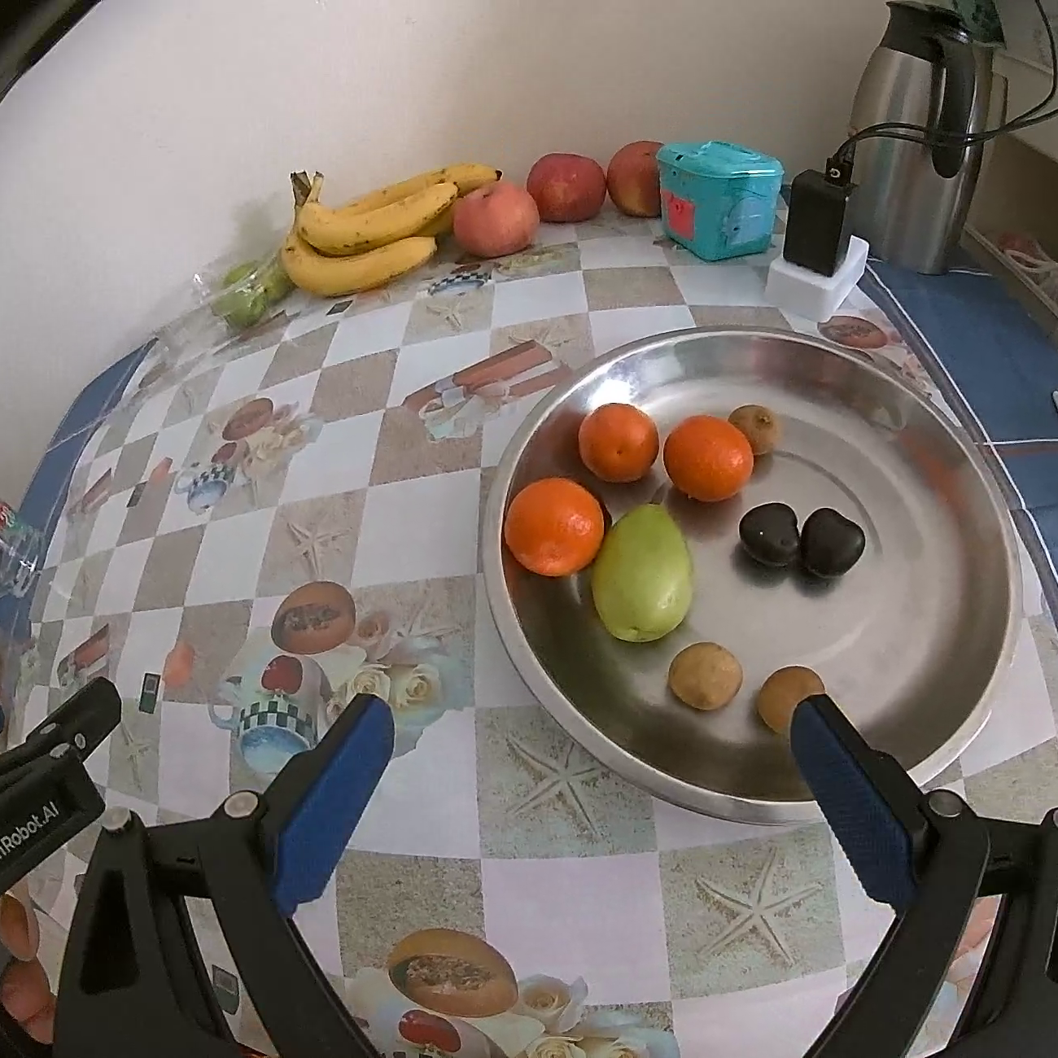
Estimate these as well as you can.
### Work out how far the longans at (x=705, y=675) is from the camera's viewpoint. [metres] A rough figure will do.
Around 0.17 m.

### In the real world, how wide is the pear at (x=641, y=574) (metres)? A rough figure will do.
My estimate is 0.04 m.

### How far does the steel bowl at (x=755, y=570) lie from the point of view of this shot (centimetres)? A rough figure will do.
Looks like 21 cm.

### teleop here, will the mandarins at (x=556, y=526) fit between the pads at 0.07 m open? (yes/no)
yes

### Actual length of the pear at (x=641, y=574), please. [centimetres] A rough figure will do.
That's around 5 cm.

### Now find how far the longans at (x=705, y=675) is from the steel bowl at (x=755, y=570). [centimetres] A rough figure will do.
Around 6 cm.

